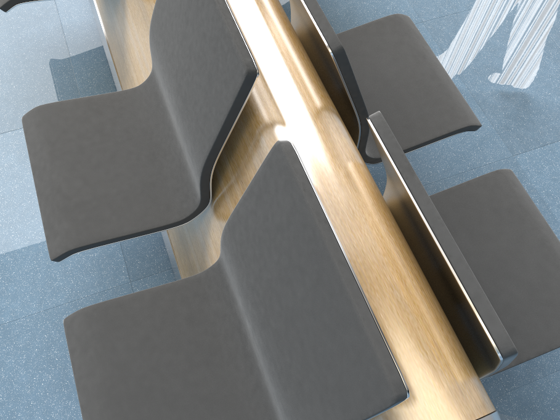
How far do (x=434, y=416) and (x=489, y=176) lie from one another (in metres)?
0.86

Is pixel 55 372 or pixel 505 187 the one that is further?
pixel 55 372

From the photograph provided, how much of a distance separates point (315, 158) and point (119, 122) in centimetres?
76

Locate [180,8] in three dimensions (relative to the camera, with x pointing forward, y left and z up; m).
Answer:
(1.30, 0.24, 0.48)

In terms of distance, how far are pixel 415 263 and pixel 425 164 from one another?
3.54 ft

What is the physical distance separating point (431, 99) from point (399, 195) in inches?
22.1

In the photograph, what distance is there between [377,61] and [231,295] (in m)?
0.91

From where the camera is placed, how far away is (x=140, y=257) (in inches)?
72.1

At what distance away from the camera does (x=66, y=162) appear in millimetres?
1517

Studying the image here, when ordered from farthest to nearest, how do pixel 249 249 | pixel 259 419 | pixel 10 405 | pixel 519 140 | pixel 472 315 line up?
pixel 519 140 > pixel 10 405 > pixel 259 419 > pixel 249 249 > pixel 472 315

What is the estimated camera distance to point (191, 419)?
124cm

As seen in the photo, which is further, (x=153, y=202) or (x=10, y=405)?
(x=10, y=405)

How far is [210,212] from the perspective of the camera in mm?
1476

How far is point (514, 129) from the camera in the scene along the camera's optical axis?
215 centimetres

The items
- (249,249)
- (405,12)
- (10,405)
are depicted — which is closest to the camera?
(249,249)

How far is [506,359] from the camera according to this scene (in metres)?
0.87

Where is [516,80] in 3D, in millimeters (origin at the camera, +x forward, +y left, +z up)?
(2190, -946, 518)

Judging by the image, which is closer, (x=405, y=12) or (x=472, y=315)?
(x=472, y=315)

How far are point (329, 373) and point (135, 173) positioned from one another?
867 millimetres

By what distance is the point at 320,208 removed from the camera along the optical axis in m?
0.94

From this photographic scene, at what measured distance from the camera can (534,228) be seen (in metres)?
1.48

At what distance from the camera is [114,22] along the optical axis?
207cm

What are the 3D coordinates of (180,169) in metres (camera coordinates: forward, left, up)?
(1.52, 0.28, 0.11)
